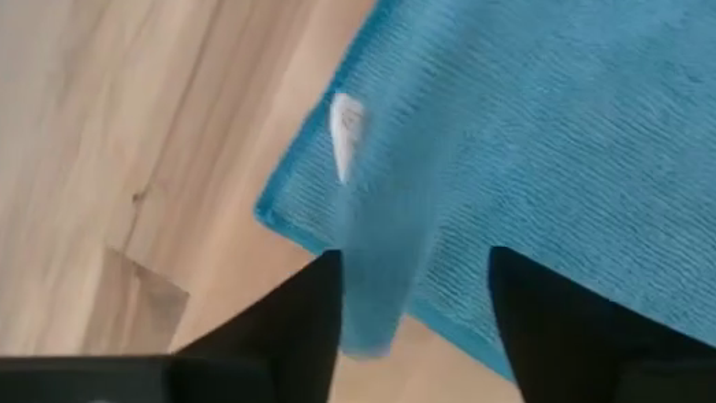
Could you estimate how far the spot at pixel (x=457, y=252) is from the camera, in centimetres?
approximately 14.3 cm
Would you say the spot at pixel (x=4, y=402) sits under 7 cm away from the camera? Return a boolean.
true
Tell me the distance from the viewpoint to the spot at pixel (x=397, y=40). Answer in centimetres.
approximately 14.1 cm
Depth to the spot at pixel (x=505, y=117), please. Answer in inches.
approximately 5.4 in
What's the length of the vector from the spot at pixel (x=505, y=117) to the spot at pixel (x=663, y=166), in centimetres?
approximately 5.0 cm
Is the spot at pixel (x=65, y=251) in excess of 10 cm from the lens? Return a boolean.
true
